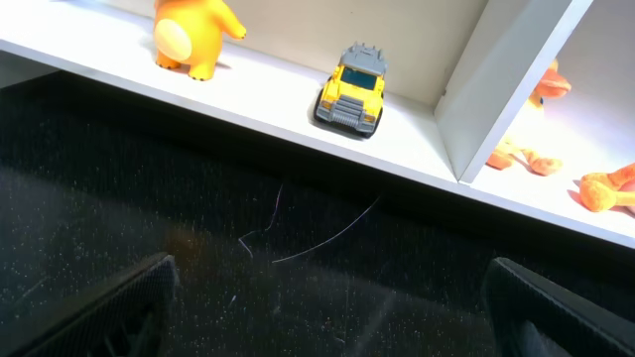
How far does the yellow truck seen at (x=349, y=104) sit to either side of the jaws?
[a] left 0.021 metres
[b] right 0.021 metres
b
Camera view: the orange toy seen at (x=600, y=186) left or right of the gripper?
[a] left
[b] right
b
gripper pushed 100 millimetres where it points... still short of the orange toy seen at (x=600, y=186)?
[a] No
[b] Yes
b
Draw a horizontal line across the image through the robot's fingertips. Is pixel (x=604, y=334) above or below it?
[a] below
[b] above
a
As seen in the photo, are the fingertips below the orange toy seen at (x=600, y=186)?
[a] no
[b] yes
b
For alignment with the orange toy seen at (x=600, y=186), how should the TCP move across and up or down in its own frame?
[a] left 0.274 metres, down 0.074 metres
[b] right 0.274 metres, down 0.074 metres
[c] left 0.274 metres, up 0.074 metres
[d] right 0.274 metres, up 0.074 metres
b
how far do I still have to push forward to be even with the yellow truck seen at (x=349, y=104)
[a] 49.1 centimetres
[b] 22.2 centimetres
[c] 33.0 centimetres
b
